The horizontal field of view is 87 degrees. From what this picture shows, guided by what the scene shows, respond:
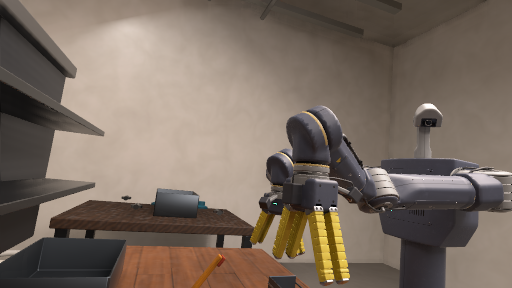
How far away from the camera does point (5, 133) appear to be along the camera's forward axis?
91.0 centimetres

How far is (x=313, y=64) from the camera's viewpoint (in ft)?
15.14

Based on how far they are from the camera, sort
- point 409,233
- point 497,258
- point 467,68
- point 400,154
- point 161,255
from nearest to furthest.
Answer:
point 409,233 → point 161,255 → point 497,258 → point 467,68 → point 400,154

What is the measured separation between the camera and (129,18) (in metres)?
3.70

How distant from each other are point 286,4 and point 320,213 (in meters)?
4.19

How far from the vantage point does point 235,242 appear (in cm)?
392.9

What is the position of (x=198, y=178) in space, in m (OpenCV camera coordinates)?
(-0.811, 0.487, 3.828)

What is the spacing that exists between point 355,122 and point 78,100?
4236mm

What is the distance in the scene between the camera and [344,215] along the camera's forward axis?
457.6cm

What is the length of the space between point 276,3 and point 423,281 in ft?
12.86

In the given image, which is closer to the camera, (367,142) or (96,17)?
(96,17)

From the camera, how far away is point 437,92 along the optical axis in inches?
167.28

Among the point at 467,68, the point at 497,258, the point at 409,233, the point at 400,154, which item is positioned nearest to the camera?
the point at 409,233

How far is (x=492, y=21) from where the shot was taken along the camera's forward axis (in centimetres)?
364.3

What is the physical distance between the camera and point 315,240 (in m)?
0.41

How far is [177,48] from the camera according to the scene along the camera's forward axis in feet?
12.72

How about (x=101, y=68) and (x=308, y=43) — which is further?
(x=308, y=43)

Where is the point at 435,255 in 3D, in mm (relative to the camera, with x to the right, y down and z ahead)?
(646, 401, 976)

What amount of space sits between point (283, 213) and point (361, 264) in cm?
474.1

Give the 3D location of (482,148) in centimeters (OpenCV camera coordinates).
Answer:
(295.1, 5.9, 353.5)

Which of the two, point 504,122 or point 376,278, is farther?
point 376,278

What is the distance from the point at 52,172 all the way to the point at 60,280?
10.913 feet

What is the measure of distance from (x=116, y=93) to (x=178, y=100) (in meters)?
0.79
